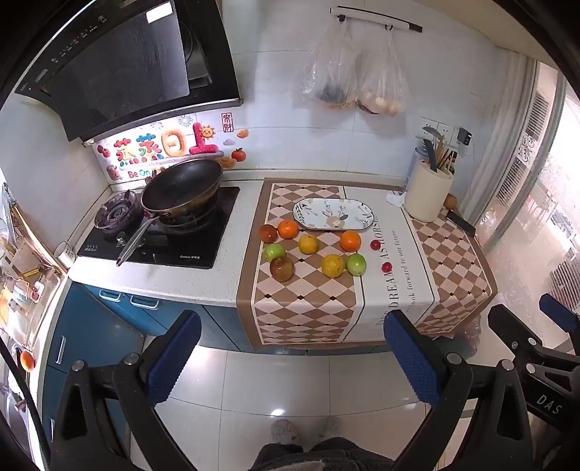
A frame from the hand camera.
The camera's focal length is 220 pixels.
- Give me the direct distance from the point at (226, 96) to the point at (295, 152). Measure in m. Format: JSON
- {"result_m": 0.36}
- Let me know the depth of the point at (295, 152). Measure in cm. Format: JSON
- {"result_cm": 83}
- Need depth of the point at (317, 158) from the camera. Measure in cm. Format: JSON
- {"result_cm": 84}
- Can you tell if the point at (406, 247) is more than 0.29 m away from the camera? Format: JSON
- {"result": true}
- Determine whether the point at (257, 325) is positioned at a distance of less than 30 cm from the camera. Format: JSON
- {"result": false}
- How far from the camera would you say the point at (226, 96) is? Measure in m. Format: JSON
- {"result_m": 0.57}
